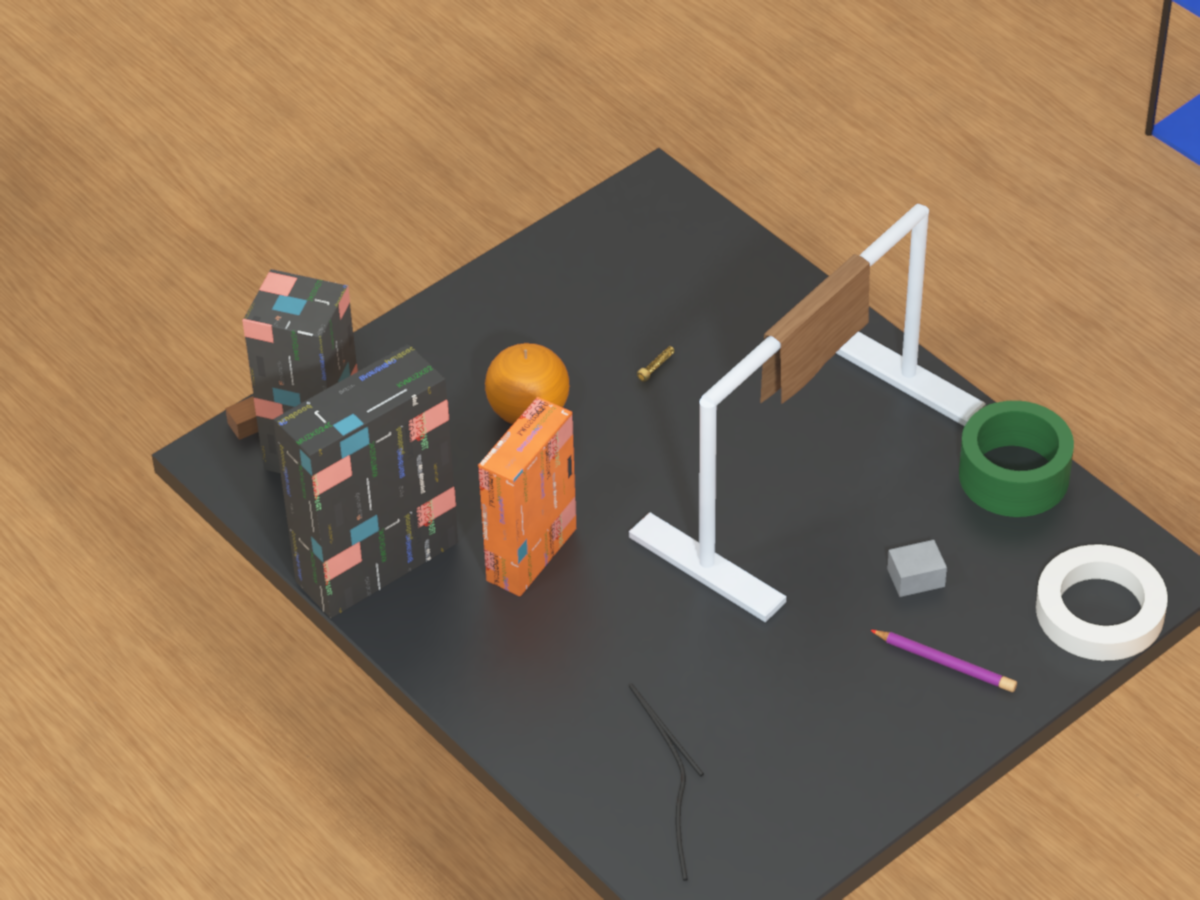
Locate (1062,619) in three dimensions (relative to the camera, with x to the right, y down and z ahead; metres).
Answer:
(0.413, 0.151, 2.869)

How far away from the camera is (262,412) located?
2.98m

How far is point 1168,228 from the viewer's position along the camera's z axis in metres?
4.16

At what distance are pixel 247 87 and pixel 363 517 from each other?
5.411 feet

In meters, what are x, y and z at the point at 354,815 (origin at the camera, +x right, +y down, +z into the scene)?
(-0.272, 0.405, 3.559)

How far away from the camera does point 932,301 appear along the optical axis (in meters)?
4.08

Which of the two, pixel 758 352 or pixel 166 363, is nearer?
pixel 758 352

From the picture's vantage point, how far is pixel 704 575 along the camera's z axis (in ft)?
9.61

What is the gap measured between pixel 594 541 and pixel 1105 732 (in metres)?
0.89

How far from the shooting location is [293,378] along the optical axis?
292.9 centimetres

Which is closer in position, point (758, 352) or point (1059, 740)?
point (758, 352)

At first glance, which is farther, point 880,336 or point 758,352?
point 880,336

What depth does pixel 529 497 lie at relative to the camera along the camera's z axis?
2.86m

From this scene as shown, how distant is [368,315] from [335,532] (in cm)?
126.8

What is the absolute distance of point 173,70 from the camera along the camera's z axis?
4412 mm

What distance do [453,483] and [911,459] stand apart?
1.459 feet

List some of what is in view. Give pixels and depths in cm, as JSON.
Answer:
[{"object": "box", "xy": [528, 495], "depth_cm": 285.4}]

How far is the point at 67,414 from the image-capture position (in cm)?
397.9
